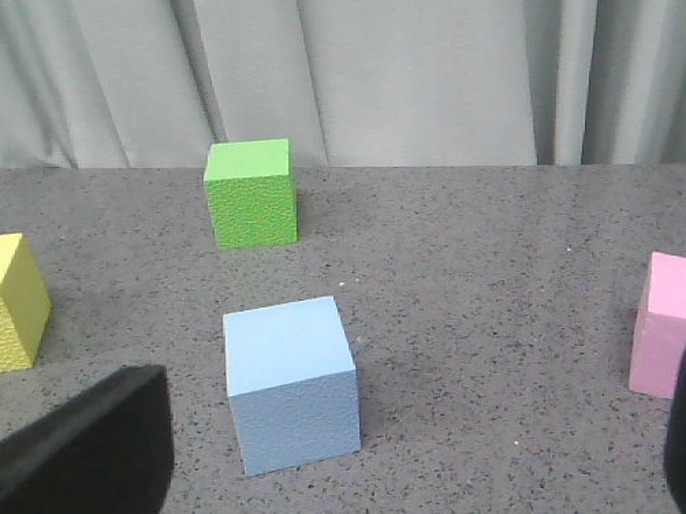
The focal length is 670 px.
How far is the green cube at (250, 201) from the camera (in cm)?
53.6
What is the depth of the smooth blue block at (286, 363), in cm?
35.0
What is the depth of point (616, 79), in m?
0.615
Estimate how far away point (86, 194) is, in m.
0.593
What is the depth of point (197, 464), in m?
0.352
